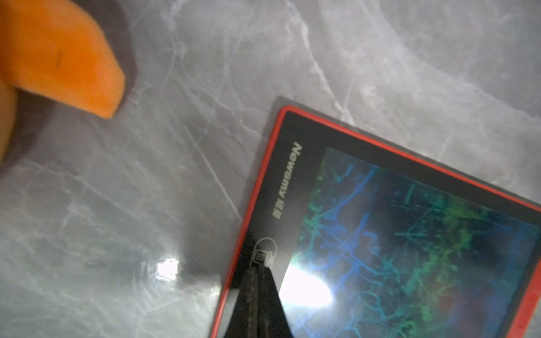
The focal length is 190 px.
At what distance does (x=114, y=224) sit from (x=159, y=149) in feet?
0.13

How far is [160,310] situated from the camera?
0.10 meters

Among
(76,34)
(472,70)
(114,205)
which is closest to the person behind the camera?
(76,34)

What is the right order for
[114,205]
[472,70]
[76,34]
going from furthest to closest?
[472,70]
[114,205]
[76,34]

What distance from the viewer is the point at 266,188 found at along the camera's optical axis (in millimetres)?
97

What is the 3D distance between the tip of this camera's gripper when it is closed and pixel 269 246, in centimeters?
1.3

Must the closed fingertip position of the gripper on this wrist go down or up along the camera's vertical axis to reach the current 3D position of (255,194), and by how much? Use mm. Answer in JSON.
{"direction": "up", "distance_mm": 38}

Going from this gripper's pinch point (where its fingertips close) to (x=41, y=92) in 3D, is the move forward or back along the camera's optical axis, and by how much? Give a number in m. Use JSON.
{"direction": "back", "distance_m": 0.029}

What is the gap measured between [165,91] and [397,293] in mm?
171

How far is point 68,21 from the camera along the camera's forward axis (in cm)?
6.4

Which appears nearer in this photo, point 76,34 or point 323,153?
point 76,34

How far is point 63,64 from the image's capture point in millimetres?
65

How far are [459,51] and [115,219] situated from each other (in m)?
0.20

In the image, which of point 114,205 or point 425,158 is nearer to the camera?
point 114,205

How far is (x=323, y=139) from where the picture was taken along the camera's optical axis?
98 millimetres

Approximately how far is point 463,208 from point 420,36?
3.97 inches

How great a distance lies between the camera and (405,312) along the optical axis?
121 millimetres

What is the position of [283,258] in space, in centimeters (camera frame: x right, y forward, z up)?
(1.0, 10.3, -4.6)

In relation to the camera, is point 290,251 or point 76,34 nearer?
point 76,34

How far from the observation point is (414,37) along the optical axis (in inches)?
4.07

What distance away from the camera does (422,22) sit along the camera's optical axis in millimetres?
103

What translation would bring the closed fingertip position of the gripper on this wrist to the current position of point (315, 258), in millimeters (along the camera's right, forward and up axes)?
(28, 11, 3)

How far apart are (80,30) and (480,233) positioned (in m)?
0.23

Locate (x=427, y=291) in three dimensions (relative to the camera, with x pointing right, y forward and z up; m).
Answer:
(0.106, 0.123, -0.075)

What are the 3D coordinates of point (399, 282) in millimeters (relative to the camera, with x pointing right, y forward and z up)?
(84, 117, -66)

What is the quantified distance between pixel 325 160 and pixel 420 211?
0.227ft

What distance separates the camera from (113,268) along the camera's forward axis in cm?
9.2
